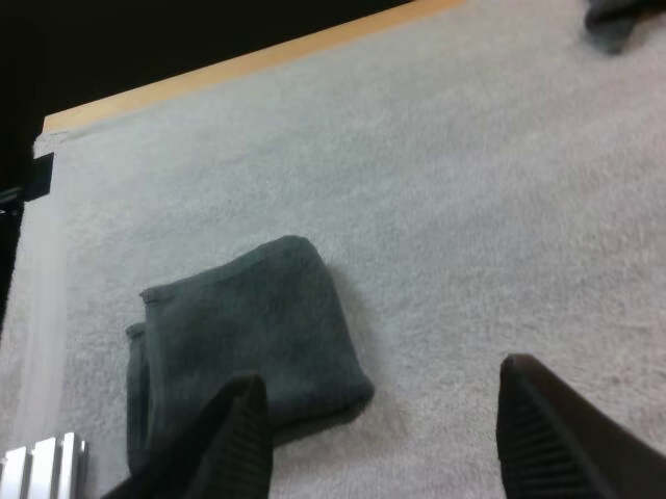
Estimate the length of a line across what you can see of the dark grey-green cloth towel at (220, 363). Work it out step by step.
True size ≈ 14.5 cm
Edge pixels: (128, 397), (344, 318)
Apparent size = √((344 − 128)² + (397 − 318)²) = 230 px
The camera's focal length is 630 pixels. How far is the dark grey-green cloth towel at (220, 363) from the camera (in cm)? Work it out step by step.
Depth = focal length × true size / apparent size = 630 × 14.5 / 230 = 39.7 cm
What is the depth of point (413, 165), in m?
0.573
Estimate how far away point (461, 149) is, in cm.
57.6
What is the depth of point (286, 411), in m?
0.373
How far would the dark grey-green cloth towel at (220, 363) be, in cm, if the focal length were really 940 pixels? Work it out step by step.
Depth = focal length × true size / apparent size = 940 × 14.5 / 230 = 59.3 cm
